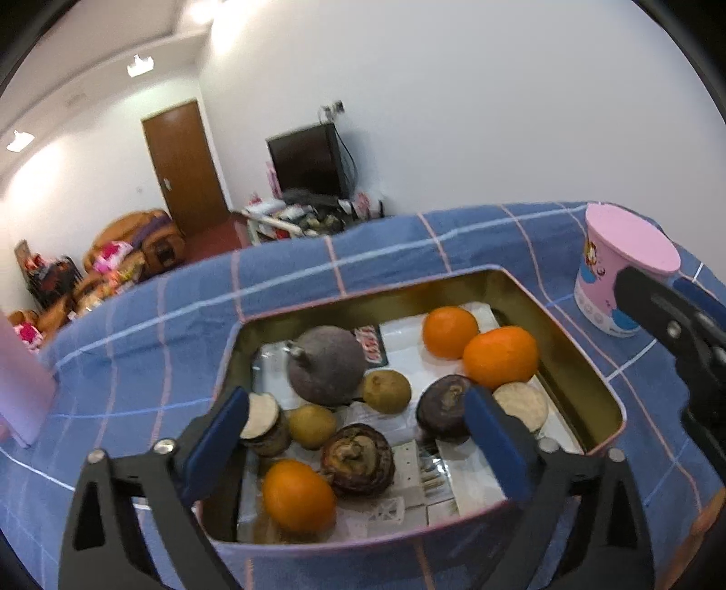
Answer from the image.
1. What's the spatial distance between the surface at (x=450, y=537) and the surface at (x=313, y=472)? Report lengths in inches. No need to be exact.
~3 inches
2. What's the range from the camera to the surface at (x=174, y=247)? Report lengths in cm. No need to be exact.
~259 centimeters
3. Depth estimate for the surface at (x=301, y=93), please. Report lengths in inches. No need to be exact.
~54 inches
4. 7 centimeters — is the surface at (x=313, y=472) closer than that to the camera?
nope
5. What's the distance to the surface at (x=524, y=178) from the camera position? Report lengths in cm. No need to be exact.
~75 centimeters
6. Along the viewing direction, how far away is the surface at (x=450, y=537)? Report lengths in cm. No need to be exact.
~9 centimeters
